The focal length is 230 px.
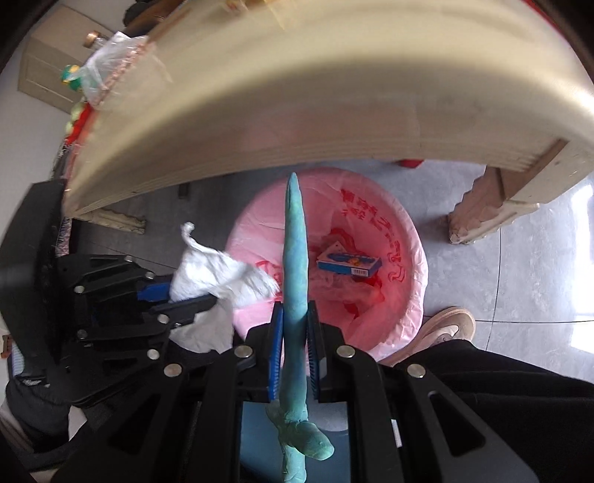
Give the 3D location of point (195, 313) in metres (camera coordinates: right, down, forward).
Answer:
(-0.073, 0.046, 0.154)

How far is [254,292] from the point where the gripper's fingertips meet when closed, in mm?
60

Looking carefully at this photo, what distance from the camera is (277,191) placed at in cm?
30.5

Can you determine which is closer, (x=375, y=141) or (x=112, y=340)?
(x=112, y=340)

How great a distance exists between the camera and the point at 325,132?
0.419 feet

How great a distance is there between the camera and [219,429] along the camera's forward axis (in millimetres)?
44

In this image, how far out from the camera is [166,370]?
0.06 m

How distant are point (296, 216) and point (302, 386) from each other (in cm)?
9.1

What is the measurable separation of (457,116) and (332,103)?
0.07 m

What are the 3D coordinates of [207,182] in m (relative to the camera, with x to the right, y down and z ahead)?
(-0.308, -0.241, 0.745)

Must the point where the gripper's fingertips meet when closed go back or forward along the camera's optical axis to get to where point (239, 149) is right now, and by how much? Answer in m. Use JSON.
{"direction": "forward", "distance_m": 0.029}

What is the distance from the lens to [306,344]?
11.0cm

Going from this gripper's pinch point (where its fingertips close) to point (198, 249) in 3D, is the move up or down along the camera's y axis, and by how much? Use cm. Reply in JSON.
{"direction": "up", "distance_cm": 3.8}

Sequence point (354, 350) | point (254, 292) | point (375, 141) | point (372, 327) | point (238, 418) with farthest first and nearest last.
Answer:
point (372, 327), point (254, 292), point (375, 141), point (354, 350), point (238, 418)

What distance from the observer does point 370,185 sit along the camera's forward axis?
0.25m

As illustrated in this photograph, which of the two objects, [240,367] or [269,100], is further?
[269,100]

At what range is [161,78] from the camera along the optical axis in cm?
13.9

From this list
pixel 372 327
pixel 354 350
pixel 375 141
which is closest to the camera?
pixel 354 350

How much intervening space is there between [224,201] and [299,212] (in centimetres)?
63.1

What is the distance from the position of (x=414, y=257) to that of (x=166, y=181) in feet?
0.98

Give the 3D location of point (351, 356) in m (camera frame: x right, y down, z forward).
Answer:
(0.021, 0.039, 0.076)

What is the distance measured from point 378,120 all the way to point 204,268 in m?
0.14

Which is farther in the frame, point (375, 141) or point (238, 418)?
point (375, 141)

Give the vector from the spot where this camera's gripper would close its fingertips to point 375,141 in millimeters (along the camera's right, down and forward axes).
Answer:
(55, -111, 7)

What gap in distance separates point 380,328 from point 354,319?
8.05 inches

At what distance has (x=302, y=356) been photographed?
0.11 metres

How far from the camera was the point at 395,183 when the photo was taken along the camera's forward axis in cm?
49.2
